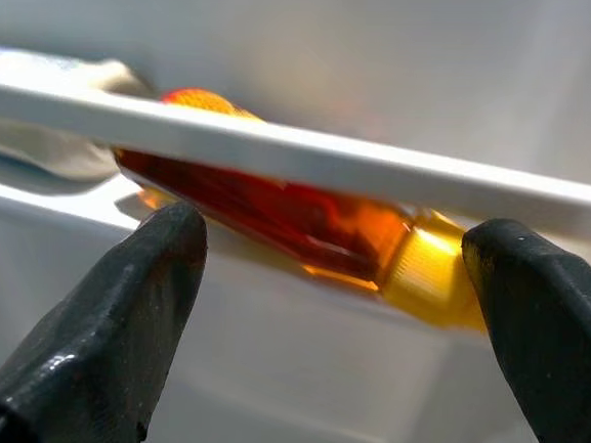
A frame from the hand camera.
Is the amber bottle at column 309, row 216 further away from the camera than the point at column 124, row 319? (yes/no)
Yes.

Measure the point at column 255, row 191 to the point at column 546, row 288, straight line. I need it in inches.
3.5

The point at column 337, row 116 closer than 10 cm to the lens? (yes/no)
No.

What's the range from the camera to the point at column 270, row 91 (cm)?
18.4

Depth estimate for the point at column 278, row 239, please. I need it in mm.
135

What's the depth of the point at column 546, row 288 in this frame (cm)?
6.8

